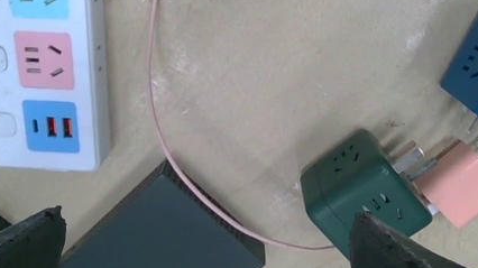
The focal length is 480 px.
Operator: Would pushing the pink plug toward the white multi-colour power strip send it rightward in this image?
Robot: no
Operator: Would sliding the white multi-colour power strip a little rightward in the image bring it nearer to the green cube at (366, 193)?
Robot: yes
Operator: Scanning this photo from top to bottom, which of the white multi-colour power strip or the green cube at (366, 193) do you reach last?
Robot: the green cube
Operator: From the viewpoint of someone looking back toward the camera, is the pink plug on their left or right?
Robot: left
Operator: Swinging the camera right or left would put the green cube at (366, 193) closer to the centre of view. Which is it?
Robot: right
